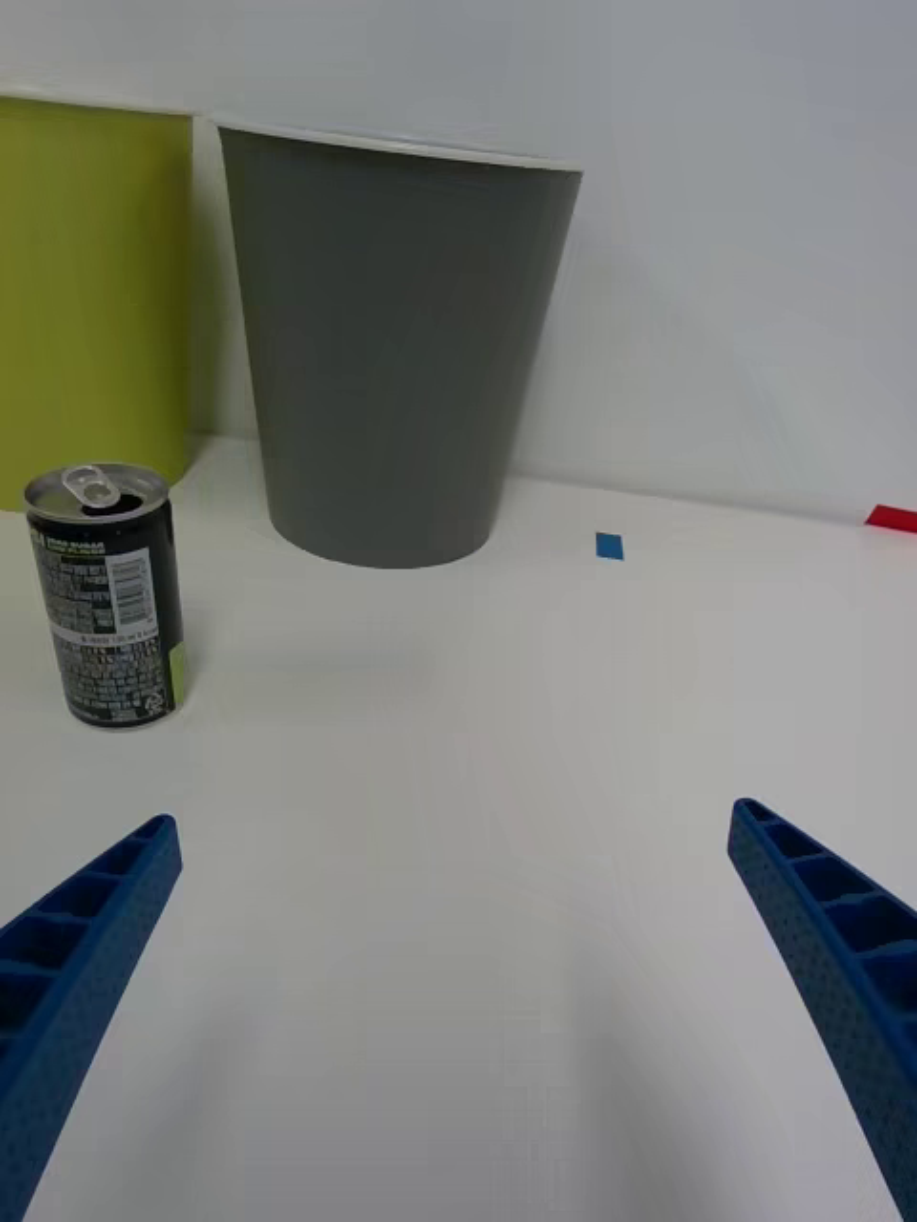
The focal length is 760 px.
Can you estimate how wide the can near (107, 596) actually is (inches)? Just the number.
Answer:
2.0
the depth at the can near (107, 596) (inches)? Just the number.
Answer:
11.2
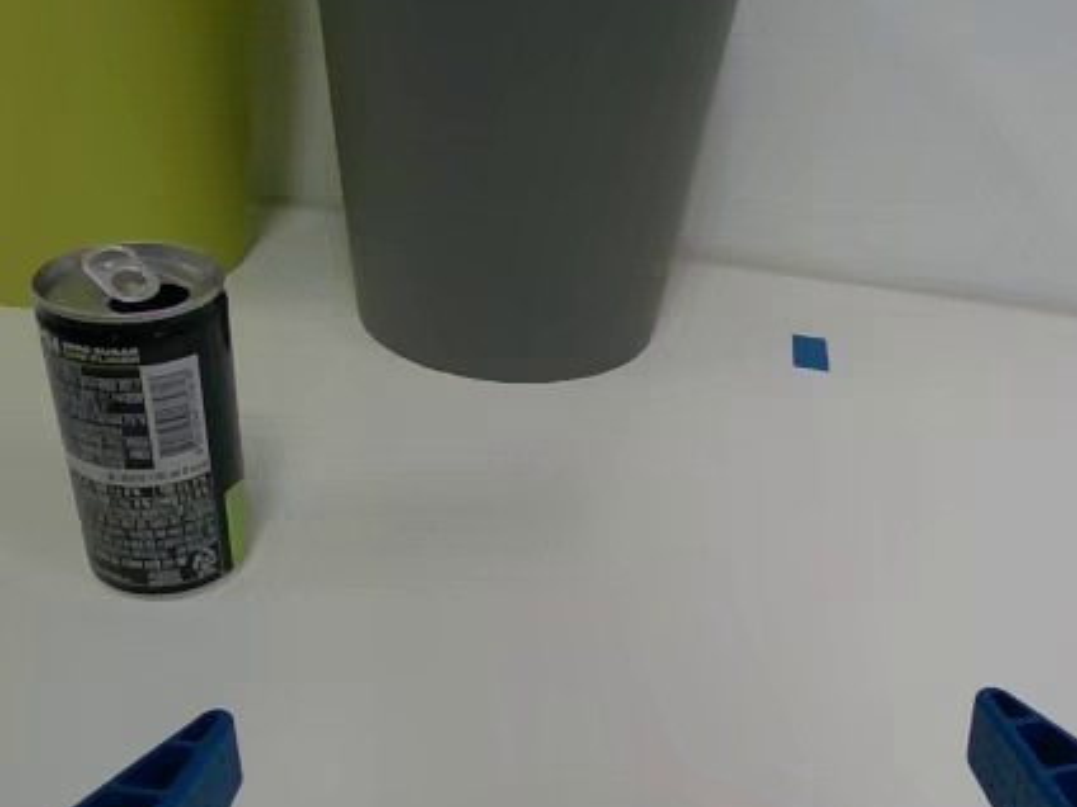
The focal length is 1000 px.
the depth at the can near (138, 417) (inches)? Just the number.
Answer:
11.2
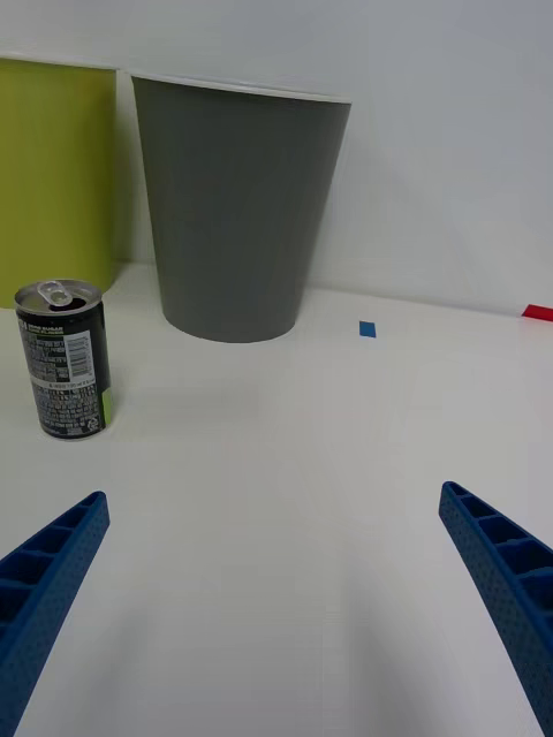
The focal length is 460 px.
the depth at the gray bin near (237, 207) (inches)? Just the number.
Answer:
15.1
